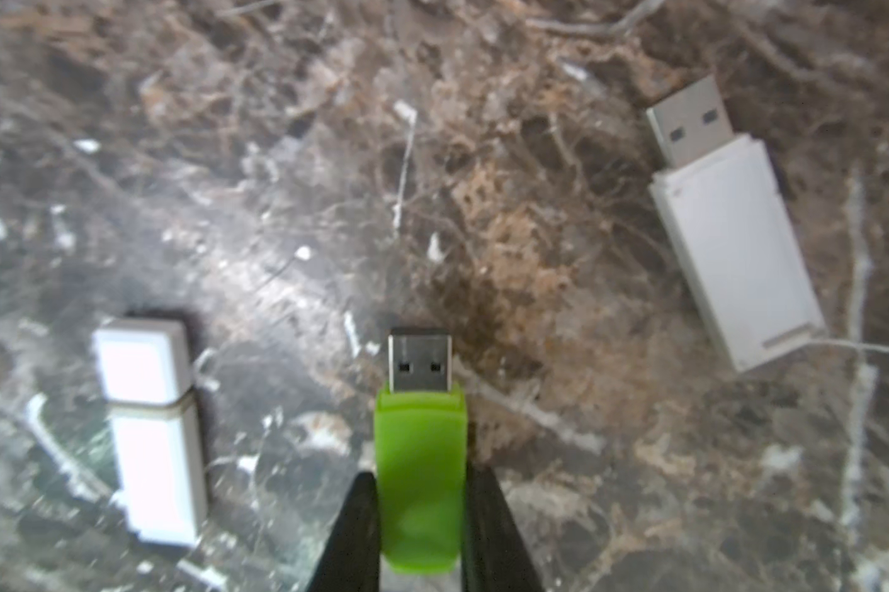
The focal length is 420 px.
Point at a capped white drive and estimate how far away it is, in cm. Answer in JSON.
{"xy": [155, 431], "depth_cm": 9.9}
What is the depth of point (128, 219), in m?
0.096
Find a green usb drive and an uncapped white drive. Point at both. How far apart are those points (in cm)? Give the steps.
Green usb drive: pixel (420, 465), depth ≈ 8.5 cm
Uncapped white drive: pixel (728, 229), depth ≈ 7.9 cm
Offset in the image plane ≈ 7.3 cm
Depth offset = 8.5 − 7.9 = 0.6 cm
Total distance = √(offset in the image plane² + depth offset²) = √(7.3² + 0.6²) = 7.3 cm
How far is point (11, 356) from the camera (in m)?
0.108
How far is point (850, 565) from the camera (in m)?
0.105
